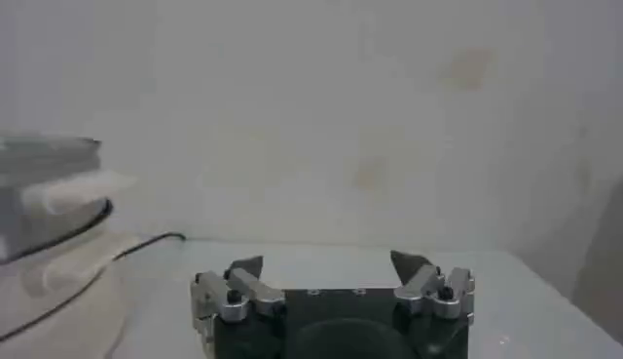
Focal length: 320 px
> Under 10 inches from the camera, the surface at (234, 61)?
Nope
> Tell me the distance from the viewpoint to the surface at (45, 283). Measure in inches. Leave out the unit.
9.8
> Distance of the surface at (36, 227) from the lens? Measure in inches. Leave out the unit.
9.4
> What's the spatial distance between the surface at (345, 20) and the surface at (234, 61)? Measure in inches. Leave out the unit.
7.9
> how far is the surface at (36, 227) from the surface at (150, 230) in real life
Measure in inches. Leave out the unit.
16.6
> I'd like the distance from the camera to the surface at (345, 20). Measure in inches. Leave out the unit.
20.3
